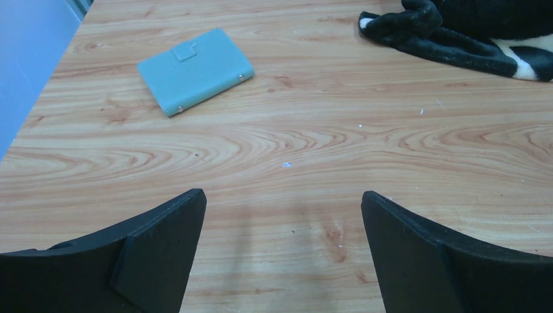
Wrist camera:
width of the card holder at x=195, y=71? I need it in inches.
4 inches
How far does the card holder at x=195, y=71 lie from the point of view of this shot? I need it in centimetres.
30 centimetres
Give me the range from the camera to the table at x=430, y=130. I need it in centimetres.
26 centimetres
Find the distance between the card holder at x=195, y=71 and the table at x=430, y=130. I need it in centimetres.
24 centimetres
